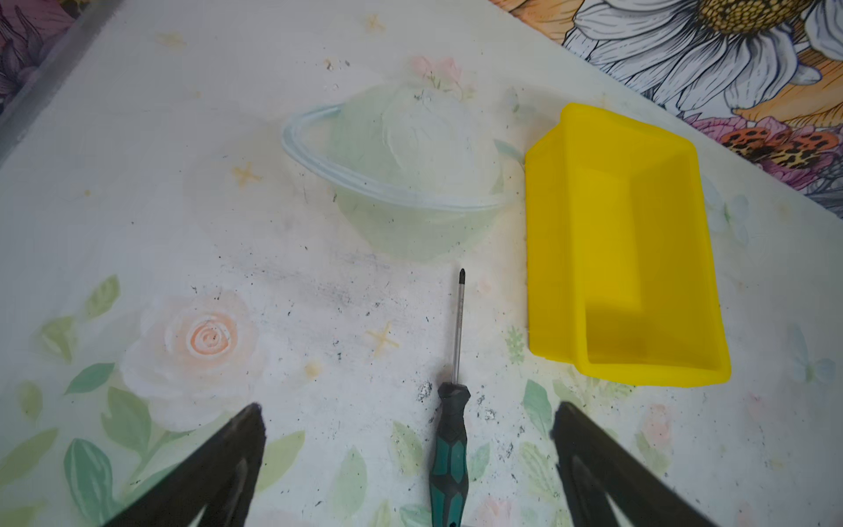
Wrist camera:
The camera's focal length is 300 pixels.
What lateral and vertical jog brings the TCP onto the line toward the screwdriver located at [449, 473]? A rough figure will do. right 3 centimetres / down 16 centimetres
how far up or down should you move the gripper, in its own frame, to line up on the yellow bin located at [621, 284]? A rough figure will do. down 10 centimetres
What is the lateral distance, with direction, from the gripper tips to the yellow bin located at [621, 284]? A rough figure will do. right 26 centimetres
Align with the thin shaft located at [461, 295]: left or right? right
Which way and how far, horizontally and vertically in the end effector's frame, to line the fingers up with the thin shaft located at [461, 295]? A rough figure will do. right 5 centimetres / down 8 centimetres
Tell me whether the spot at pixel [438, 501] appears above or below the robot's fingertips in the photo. below
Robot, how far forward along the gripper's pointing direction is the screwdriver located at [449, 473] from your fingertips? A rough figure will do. 8 centimetres
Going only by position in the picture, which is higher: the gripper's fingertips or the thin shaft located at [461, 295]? the thin shaft located at [461, 295]
